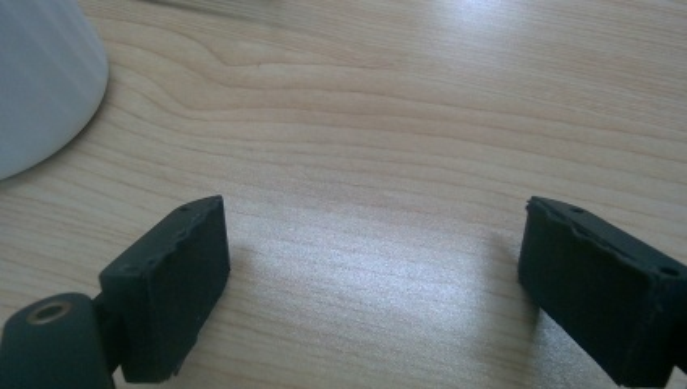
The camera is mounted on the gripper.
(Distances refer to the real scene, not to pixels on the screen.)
What is the Euclidean distance between the point at (x=308, y=75) and the point at (x=196, y=169)?
=> Around 0.056m
How long would a straight line from the point at (x=614, y=93) to the point at (x=255, y=93) be?
=> Around 0.138m
What distance is the point at (x=196, y=169) from the camera at?
=> Around 0.118m
Distance of the point at (x=503, y=128) relative to the point at (x=572, y=86)?
=> Around 0.038m
What's the depth to the point at (x=473, y=123)?
=> Around 0.127m
